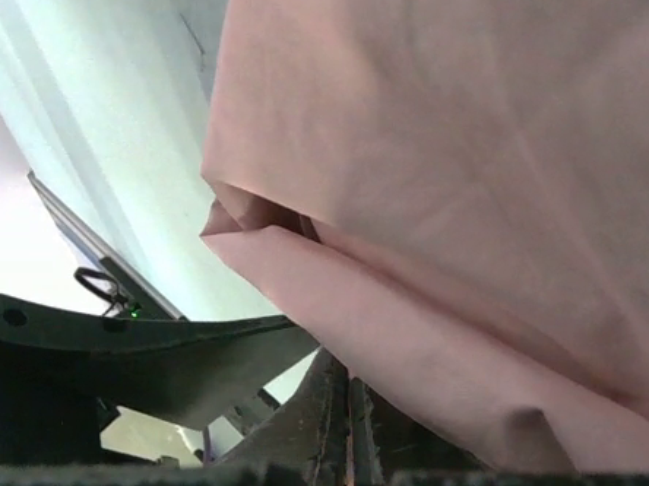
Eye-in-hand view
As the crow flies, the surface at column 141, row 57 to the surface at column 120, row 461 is 15.7 cm.
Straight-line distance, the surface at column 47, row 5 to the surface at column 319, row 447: 31.2 cm.
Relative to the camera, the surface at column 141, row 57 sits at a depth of 26.0 cm.
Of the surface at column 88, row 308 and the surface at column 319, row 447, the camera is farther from the surface at column 88, row 308.
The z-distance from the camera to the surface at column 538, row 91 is 8.5 cm.
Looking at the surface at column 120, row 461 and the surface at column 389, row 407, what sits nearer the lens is the surface at column 389, row 407.
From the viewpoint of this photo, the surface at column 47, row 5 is 32.3 cm away.
